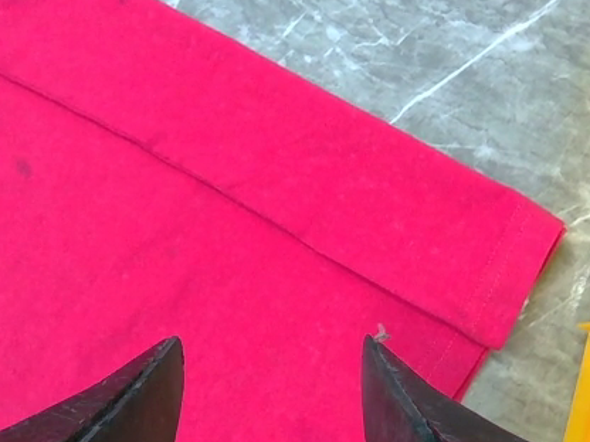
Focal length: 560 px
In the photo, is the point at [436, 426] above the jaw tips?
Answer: No.
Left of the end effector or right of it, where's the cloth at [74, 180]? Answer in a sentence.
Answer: The side of the gripper that the cloth at [74, 180] is on is the left.
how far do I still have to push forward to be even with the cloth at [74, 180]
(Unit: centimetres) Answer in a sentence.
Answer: Along the tool axis, the cloth at [74, 180] sits beyond the tool tip by 14.8 cm.
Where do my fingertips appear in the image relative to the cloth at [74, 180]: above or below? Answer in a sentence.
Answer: In the image, the fingertips are below the cloth at [74, 180].
